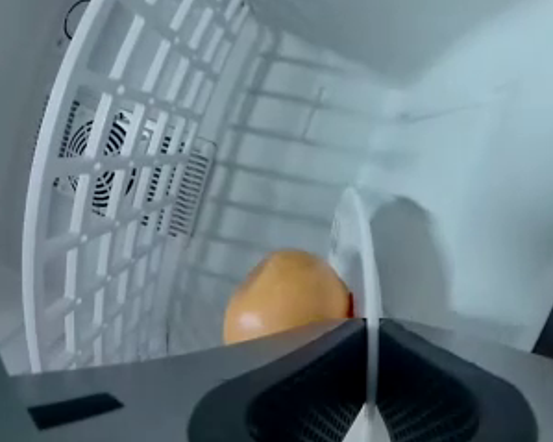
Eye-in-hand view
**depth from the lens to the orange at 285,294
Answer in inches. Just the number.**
4.8

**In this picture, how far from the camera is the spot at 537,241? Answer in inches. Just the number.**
2.6

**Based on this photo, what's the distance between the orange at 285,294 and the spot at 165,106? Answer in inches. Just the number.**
5.1

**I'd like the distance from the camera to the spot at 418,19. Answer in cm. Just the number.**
12.7

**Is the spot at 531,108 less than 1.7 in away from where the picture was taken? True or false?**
False.

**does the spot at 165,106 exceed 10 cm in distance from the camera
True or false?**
True.

